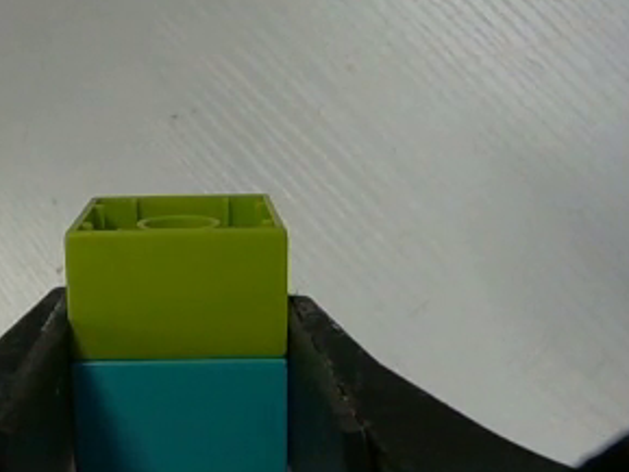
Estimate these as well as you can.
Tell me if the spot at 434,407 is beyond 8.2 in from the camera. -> no
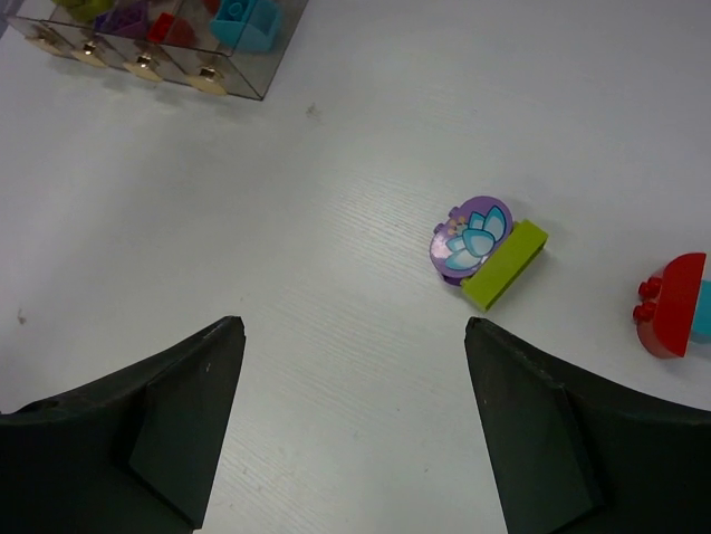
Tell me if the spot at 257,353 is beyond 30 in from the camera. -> no
